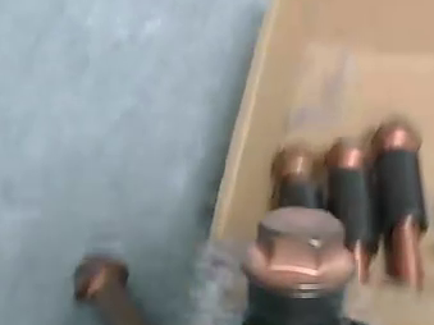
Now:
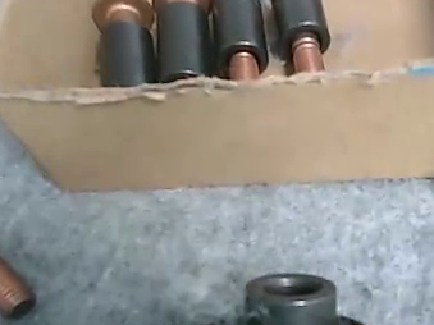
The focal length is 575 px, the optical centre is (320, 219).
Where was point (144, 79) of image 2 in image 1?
hidden
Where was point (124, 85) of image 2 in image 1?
hidden
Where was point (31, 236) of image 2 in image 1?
out of view
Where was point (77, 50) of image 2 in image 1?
[262, 206]
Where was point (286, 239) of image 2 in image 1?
out of view
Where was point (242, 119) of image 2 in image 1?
[415, 311]
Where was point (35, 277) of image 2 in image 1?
out of view
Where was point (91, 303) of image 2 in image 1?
out of view
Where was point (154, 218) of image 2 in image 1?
out of view
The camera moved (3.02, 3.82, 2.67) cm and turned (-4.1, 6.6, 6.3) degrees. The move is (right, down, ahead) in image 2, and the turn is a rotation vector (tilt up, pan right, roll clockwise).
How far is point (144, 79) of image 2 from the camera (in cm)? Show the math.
Same point in image 1: hidden, so can't triangulate
Estimated depth ≈ 18.4 cm
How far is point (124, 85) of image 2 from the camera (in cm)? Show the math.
Same point in image 1: hidden, so can't triangulate
Estimated depth ≈ 18.1 cm
